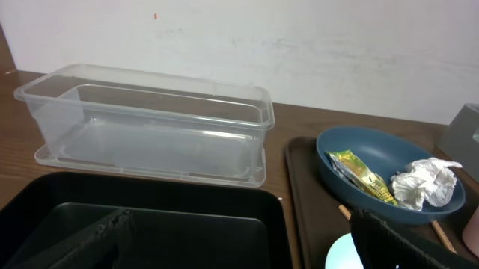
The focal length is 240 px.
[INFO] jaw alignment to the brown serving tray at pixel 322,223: 10.4 cm to the right / 16.5 cm down
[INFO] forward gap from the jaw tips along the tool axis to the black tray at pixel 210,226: 13.7 cm
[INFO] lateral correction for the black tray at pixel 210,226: 3.5 cm to the left
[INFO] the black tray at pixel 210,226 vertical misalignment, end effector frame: 15.0 cm down
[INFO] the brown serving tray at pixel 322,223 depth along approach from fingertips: 15.7 cm
